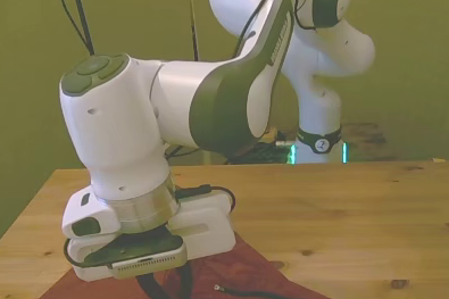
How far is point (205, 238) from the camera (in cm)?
54.1
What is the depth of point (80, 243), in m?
0.509
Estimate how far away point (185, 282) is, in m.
0.587
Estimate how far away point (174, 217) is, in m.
0.516
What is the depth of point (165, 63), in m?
0.492
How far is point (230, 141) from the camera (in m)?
0.459
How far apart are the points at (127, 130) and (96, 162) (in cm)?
4.7
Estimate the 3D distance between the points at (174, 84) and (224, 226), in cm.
17.7
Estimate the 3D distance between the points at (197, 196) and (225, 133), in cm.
10.3
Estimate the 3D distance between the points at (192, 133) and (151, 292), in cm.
23.9
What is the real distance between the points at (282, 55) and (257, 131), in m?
0.136
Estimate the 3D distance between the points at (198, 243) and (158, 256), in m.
0.052
